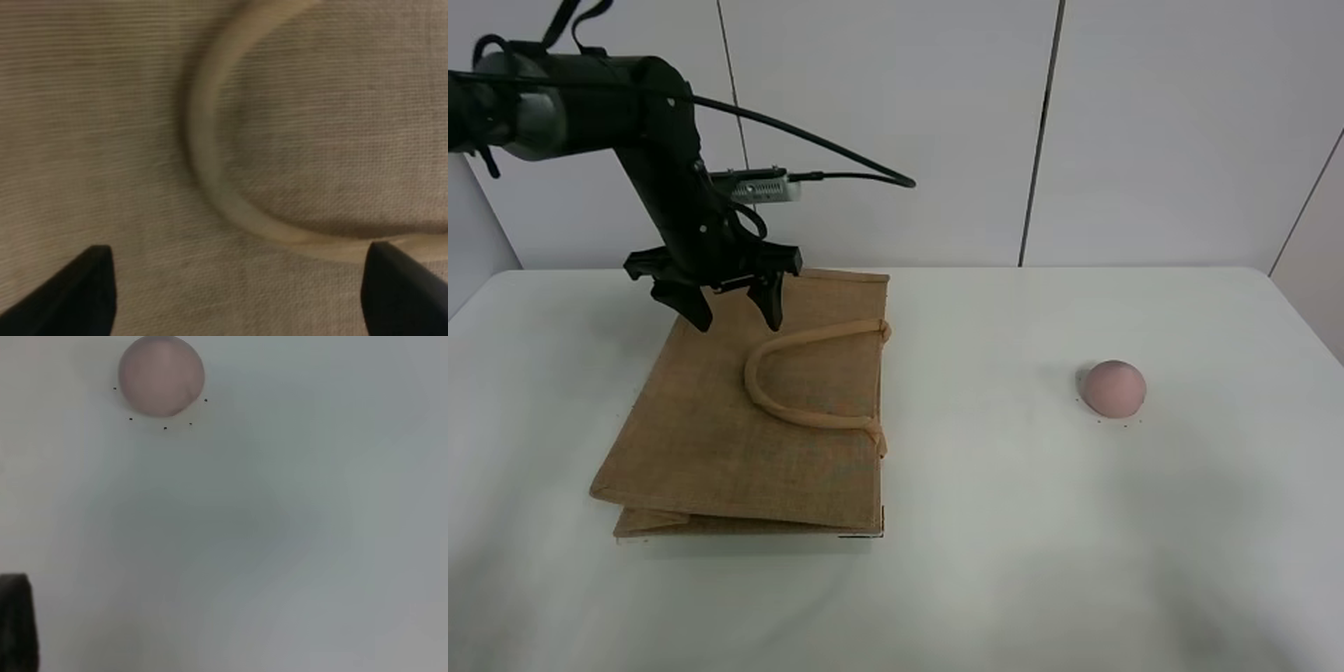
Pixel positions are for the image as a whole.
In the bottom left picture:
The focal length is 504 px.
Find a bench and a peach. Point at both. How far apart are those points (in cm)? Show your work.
Bench: pixel (347, 517), depth ≈ 32.6 cm
Peach: pixel (160, 372), depth ≈ 33.8 cm
Offset across the image ≈ 15.5 cm
Depth offset = 33.8 - 32.6 = 1.2 cm
Distance = √(offset across the image² + depth offset²) = √(15.5² + 1.2²) = 15.5 cm
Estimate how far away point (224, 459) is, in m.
0.347
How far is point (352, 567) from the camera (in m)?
0.305
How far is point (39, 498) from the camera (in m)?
0.318
